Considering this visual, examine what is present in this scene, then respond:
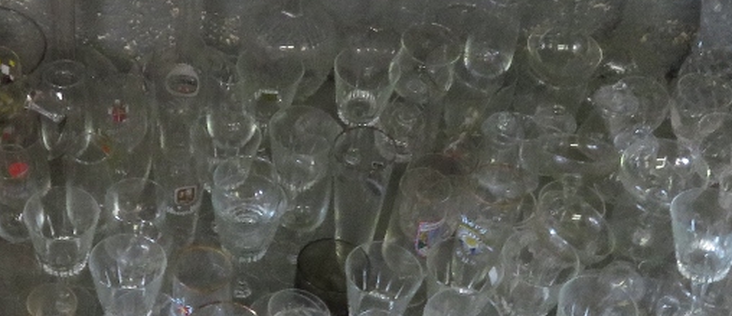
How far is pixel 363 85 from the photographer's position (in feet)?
5.78

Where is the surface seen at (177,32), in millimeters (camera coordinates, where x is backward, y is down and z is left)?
(-1736, -180, 270)

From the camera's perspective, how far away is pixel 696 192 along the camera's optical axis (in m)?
1.63

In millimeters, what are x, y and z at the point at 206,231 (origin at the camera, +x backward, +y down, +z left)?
(-1598, 97, 211)

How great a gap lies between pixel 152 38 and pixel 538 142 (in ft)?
1.93

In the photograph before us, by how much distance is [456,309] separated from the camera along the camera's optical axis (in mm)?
1448

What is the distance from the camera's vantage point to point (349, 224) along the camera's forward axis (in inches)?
62.6

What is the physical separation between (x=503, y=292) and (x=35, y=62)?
720 mm

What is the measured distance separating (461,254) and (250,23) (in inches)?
19.8

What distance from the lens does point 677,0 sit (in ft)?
6.27

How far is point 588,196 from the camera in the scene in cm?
169

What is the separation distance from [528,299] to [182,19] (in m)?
0.62

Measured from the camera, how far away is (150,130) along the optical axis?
1.64 metres

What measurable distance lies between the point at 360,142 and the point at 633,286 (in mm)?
382

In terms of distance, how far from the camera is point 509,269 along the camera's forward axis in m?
1.51

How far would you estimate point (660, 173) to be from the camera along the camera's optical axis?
1.69m

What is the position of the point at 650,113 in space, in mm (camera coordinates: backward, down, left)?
(-1773, -62, -400)

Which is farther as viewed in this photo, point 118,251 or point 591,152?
point 591,152

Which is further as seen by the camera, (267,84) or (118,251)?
(267,84)

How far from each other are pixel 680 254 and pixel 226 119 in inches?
24.2
